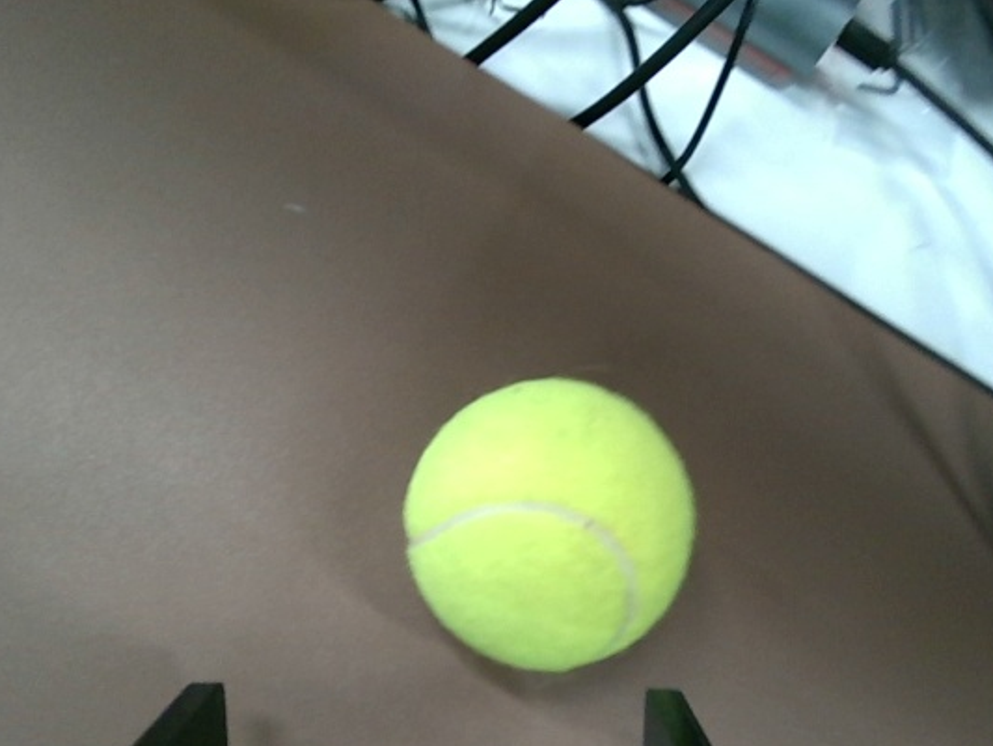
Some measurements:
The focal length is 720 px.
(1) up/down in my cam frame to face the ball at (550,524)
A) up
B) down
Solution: A) up
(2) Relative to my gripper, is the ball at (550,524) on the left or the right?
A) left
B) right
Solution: B) right
